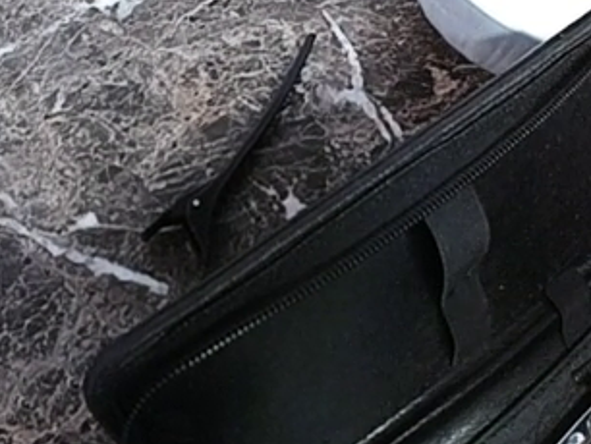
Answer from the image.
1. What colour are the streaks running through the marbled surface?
White or pale grey
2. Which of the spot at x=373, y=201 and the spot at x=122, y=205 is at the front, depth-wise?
Closer: the spot at x=373, y=201
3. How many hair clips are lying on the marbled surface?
There is one hair clip on the surface.
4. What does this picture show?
An open black zip case with elastic loops inside rests on a dark marbled surface, with a slim black clip beside it and part of a white object at the top edge.
